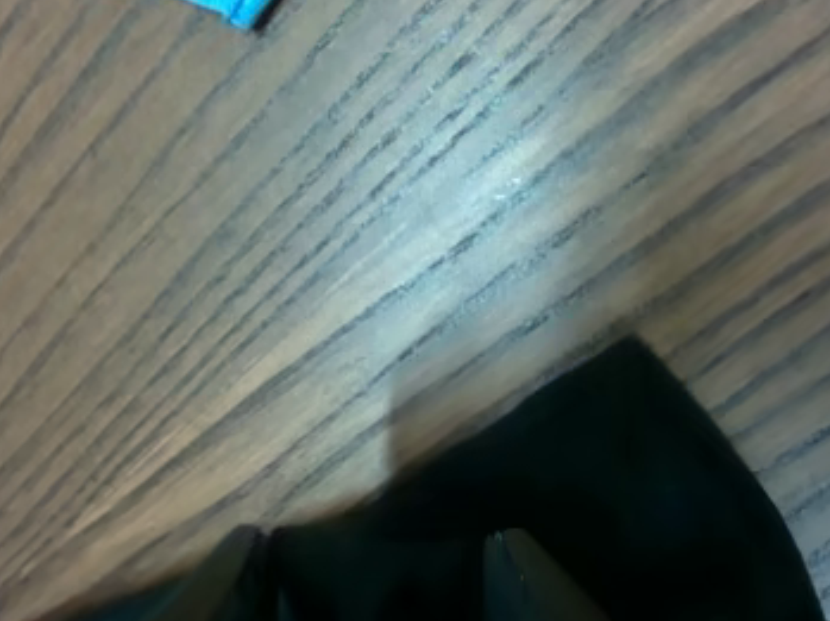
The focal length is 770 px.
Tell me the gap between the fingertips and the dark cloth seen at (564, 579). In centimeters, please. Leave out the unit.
2.7
